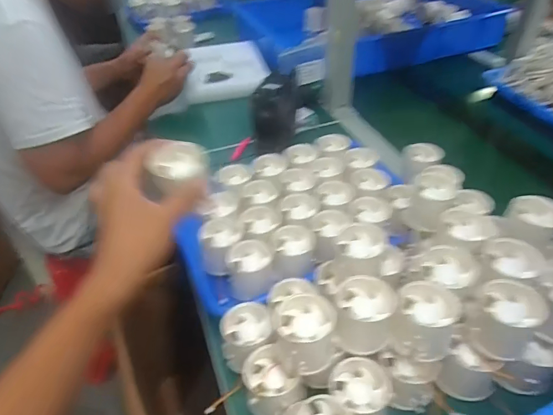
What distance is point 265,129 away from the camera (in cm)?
69.3

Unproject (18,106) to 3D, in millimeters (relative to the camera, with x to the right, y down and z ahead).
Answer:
(-399, -156, 651)

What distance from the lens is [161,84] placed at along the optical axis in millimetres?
840

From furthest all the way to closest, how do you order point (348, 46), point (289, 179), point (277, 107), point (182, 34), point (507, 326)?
point (182, 34)
point (348, 46)
point (277, 107)
point (289, 179)
point (507, 326)

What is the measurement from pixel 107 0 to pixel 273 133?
1055 millimetres

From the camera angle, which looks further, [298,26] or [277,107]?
[298,26]

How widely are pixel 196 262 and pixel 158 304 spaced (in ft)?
2.25

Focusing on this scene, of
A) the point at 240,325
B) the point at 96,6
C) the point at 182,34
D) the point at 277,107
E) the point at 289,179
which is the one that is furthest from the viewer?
the point at 96,6

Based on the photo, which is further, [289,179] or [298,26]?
[298,26]

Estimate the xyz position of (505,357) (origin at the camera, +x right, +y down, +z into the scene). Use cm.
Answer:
(20.9, 13.7, 38.4)

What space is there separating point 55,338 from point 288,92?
1.713 ft

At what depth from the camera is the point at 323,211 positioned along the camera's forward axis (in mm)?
541

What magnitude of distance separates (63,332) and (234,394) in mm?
191

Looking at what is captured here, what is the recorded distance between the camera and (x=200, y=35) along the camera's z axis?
1.20 meters

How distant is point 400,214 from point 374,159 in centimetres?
13.9

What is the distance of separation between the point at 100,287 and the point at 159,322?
2.900 ft

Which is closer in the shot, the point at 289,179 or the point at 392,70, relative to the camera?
the point at 289,179

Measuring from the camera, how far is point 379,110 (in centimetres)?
102.4

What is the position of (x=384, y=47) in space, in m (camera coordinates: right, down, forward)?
(0.247, -0.363, 0.957)

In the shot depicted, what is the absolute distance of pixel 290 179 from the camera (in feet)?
2.01

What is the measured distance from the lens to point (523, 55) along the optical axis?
919 millimetres

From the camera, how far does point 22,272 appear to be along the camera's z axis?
1520mm

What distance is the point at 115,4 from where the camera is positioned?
1419 mm
